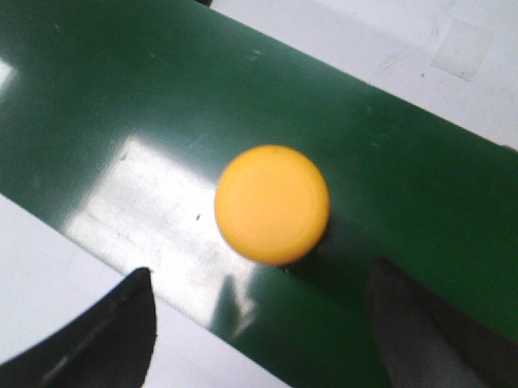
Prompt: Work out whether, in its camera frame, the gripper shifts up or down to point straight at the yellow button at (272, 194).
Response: up

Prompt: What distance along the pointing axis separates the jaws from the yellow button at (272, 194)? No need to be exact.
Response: 0.02 meters

